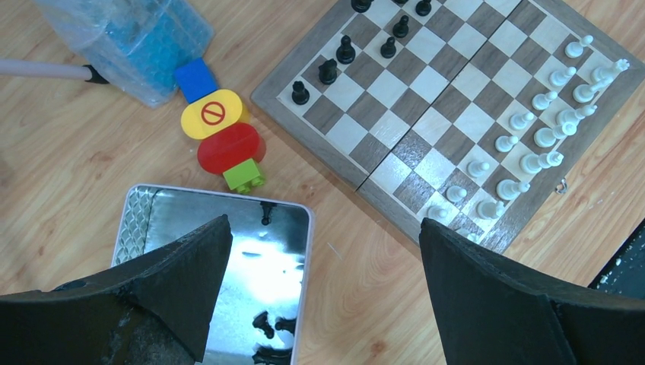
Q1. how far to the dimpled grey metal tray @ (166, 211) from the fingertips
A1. approximately 255 mm

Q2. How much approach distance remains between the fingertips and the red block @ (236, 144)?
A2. approximately 150 mm

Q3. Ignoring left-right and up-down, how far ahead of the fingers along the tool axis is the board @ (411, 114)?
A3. approximately 179 mm

